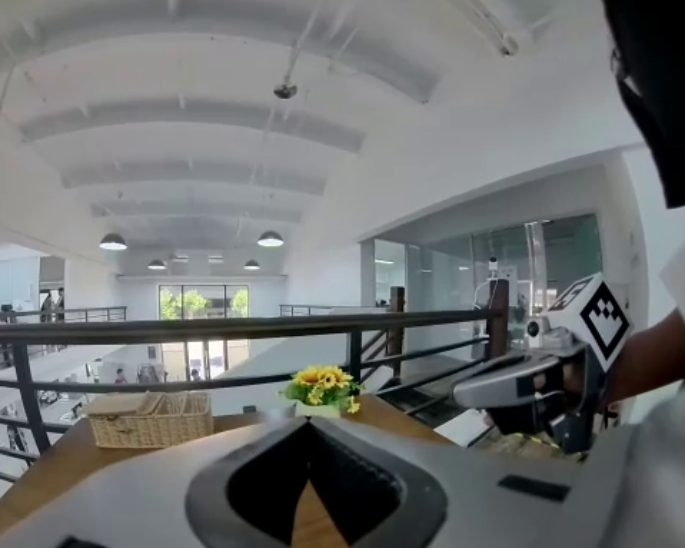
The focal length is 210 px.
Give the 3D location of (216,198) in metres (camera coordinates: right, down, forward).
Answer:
(-2.905, -1.914, 4.558)

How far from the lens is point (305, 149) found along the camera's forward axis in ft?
12.553

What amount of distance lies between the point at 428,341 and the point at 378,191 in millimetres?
3245

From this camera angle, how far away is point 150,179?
3149 mm

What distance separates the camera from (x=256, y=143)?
3430 millimetres

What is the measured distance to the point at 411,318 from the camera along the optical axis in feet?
3.625

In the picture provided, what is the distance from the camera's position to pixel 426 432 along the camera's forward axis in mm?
477

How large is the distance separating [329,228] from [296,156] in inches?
63.60

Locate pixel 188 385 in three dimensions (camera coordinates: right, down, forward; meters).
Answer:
(-0.519, 0.370, 0.548)

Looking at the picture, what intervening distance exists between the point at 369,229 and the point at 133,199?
17.138 feet

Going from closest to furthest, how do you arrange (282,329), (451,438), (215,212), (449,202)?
(282,329), (451,438), (449,202), (215,212)

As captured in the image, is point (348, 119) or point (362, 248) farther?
point (362, 248)

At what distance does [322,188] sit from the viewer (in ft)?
16.184

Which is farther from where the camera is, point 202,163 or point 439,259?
point 439,259

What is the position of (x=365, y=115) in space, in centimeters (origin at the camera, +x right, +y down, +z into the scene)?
(42.6, -249.6, 313.6)

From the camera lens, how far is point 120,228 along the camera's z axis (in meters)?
3.787

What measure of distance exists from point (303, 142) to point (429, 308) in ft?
13.998

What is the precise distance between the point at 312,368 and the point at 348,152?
4.107 meters

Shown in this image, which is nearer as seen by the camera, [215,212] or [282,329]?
[282,329]

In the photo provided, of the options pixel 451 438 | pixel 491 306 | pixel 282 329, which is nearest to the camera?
pixel 282 329

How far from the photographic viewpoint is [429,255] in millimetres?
4978

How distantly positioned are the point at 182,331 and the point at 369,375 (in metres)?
2.609

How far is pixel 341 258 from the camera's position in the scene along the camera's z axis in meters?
4.512
